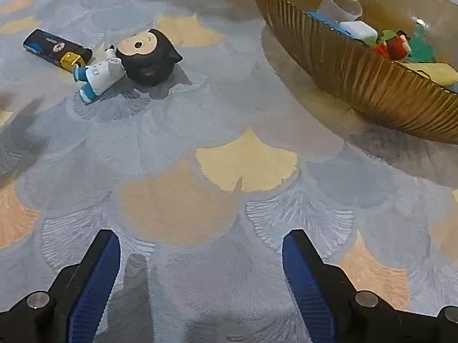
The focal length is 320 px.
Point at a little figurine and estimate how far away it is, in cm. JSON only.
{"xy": [147, 56], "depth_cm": 19.2}
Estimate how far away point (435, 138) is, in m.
0.153
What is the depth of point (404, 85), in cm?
12.5
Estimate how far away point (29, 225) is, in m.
0.142
